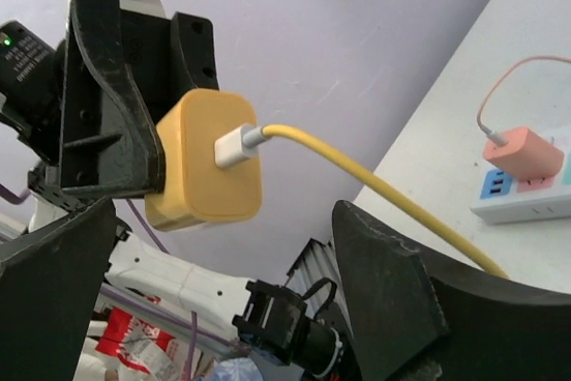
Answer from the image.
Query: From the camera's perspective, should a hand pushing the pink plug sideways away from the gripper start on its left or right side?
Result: Left
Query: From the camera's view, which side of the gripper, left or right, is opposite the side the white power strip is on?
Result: Left
